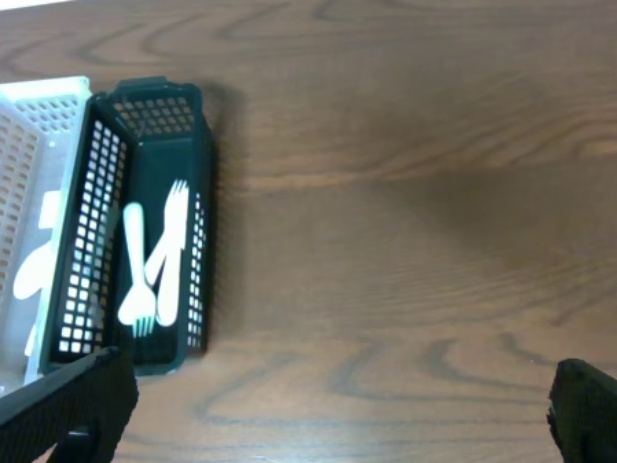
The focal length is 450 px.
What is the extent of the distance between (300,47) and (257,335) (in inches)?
14.48

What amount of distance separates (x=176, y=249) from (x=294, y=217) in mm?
131

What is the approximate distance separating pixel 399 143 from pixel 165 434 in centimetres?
39.3

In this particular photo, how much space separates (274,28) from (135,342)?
16.79 inches

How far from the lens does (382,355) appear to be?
0.44 metres

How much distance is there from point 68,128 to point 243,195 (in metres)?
0.24

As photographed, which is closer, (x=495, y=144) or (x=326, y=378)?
(x=326, y=378)

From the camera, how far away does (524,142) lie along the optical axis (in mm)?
488

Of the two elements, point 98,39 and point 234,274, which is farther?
point 98,39

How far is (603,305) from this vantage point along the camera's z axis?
0.42m

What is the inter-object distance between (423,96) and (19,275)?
0.50 meters

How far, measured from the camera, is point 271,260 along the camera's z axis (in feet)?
1.60

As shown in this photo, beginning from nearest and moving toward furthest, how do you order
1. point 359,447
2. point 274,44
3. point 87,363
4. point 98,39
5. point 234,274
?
point 87,363, point 359,447, point 234,274, point 274,44, point 98,39

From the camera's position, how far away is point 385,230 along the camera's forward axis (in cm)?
48.0

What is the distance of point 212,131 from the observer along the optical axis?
0.55 metres

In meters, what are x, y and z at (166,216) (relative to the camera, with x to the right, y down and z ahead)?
(-0.154, -0.017, 0.499)

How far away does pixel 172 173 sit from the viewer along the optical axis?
0.53m

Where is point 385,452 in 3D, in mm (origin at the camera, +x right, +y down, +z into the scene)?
(72, 205, 410)

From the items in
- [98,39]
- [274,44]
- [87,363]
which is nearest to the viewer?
[87,363]

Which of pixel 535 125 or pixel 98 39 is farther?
pixel 98 39

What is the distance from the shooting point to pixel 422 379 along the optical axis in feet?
1.39

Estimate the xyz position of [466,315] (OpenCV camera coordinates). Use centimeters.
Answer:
(15.9, 8.4, 43.8)

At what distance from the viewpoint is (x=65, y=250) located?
43.1 cm
